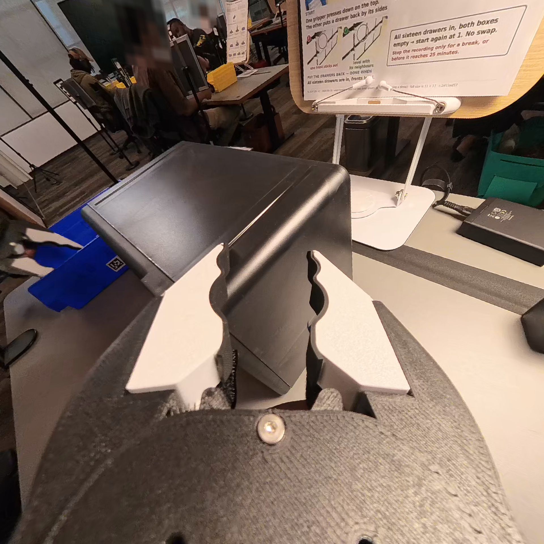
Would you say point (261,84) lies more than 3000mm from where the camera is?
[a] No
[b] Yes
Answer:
[a]
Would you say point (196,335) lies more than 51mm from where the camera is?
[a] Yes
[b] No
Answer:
[a]
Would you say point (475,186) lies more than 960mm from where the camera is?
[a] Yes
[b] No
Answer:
[a]
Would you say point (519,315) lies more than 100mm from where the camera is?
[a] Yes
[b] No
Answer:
[a]
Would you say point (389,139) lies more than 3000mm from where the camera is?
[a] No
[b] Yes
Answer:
[a]
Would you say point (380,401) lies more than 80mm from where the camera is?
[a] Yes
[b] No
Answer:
[b]
